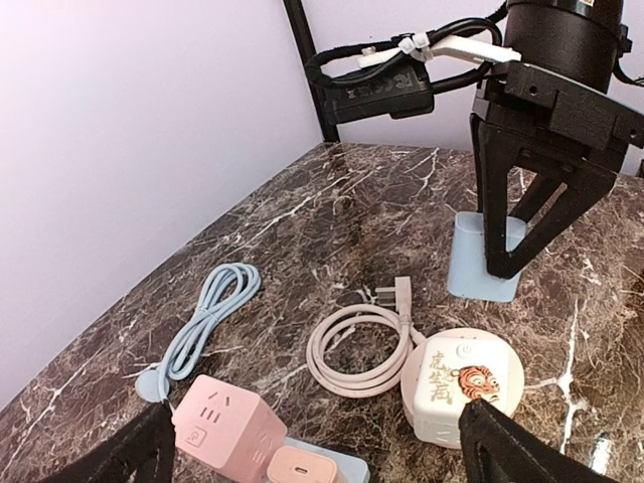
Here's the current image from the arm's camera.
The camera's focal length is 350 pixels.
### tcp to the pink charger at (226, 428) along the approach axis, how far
6.9 cm or so.

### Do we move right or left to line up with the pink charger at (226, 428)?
That's left.

